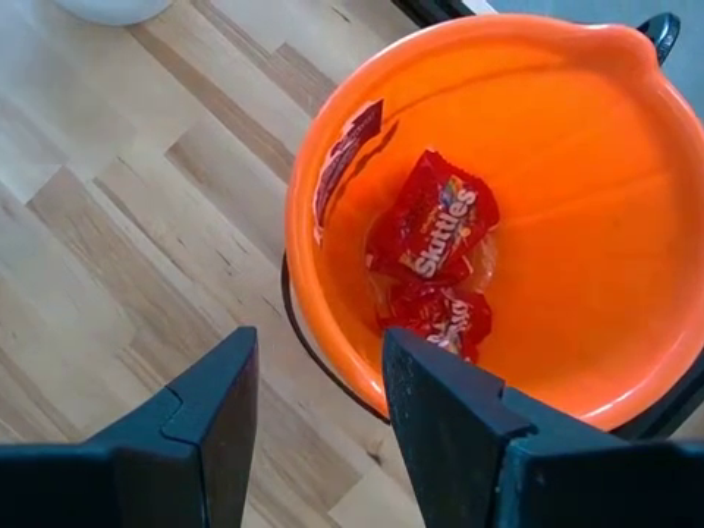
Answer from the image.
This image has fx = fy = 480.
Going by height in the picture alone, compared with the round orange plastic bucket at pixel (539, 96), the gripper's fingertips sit lower.
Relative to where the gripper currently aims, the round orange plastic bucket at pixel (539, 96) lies 4.0 inches right and 2.0 inches up.
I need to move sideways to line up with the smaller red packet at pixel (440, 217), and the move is 3.3 inches right.
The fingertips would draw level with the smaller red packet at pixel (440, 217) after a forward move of 7.2 inches.
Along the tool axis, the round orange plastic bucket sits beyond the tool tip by 4.9 inches.
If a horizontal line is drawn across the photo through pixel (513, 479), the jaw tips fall above it.
